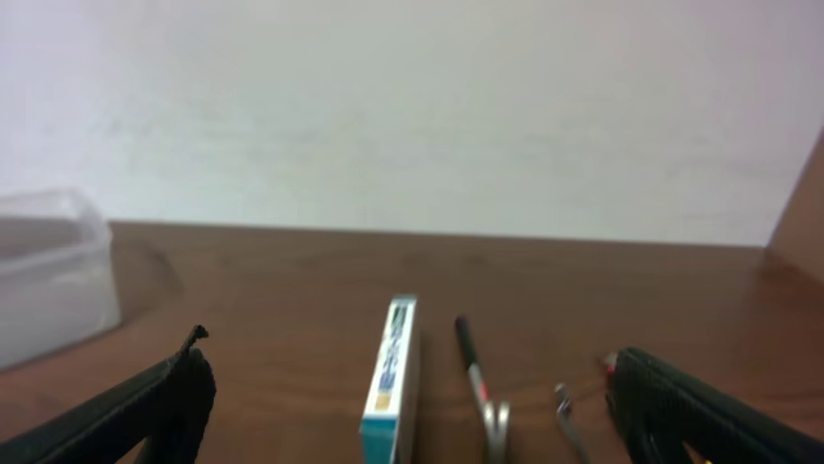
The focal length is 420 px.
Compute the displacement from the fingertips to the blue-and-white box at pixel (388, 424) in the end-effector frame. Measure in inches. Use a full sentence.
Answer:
Relative to the jaws and in their own frame, the blue-and-white box at pixel (388, 424) is 0.5 inches left, 4.8 inches down and 3.6 inches forward.
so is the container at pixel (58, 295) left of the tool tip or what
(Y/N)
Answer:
Y
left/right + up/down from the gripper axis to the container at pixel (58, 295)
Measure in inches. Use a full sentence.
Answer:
Aligning the claw with the container at pixel (58, 295) in the gripper's frame takes 12.0 inches left and 5.1 inches down.
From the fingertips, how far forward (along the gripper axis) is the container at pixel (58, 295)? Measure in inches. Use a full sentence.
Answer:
Ignoring sideways offset, the container at pixel (58, 295) is ahead of the fingertips along the gripper's pointing direction by 9.0 inches.
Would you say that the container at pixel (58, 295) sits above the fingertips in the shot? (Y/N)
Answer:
Y.
